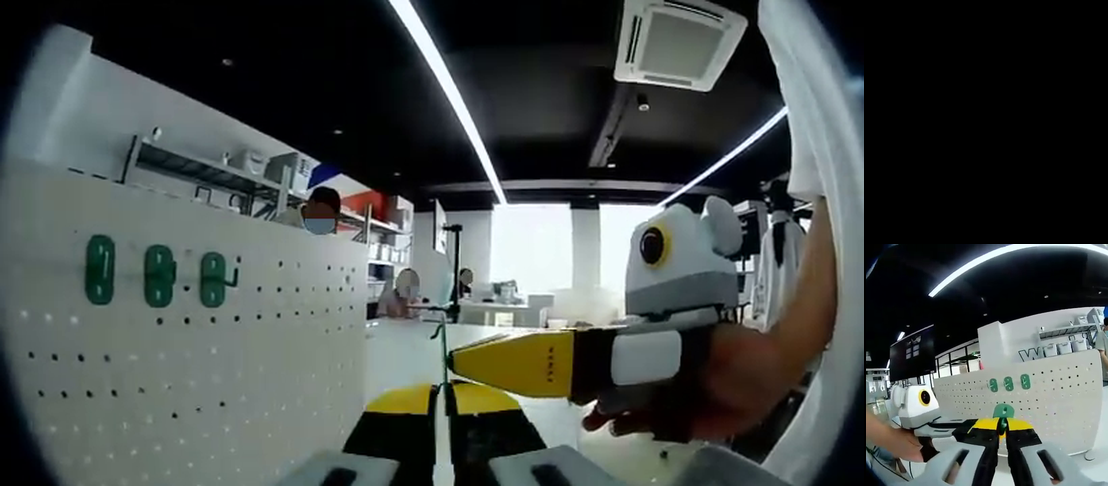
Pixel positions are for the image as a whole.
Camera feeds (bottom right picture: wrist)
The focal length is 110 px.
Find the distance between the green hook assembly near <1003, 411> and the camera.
11.8 centimetres
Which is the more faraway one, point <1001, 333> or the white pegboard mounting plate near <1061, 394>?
point <1001, 333>
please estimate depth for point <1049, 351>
187.8 centimetres
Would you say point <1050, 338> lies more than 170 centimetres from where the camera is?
yes
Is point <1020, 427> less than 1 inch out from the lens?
no
